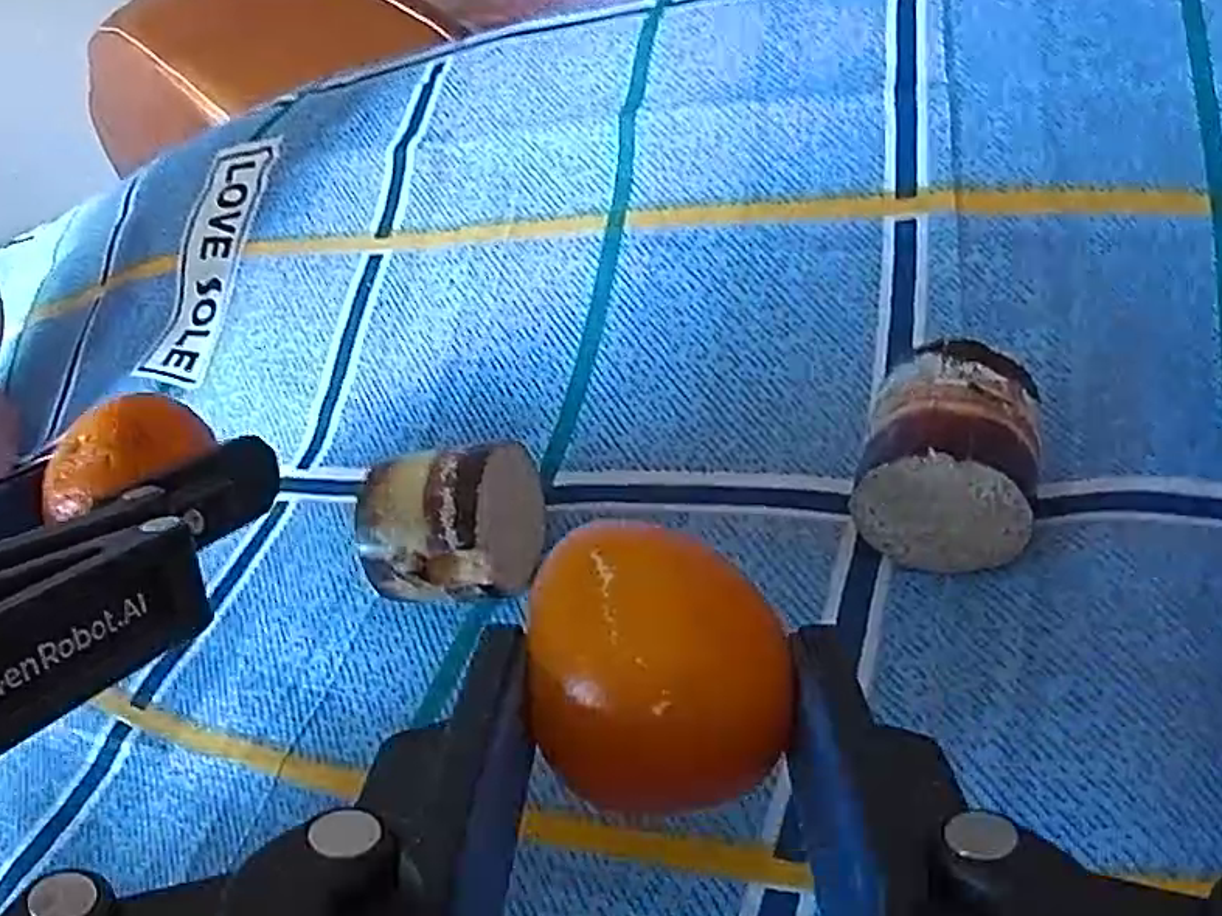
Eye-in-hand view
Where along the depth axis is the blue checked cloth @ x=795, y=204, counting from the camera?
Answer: The camera is 23.8 cm from the blue checked cloth @ x=795, y=204.
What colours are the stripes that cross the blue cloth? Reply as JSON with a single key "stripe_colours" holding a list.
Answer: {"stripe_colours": ["dark blue", "white", "yellow", "green"]}
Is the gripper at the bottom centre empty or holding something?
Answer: It is holding something between its two fingers.
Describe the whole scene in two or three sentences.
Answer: A robot gripper holds a round orange fruit-like object above a surface covered with a patterned cloth. Two short layered cylinders lie on the cloth, and another orange object is beside a second black gripper at the left. Something brown and rounded stands in the background beyond the cloth's edge.
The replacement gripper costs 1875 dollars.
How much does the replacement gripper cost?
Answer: The replacement gripper costs 1875 dollars.
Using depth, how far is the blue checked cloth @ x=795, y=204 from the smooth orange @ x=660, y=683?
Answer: roughly 16.3 cm
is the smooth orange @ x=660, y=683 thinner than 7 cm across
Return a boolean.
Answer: True
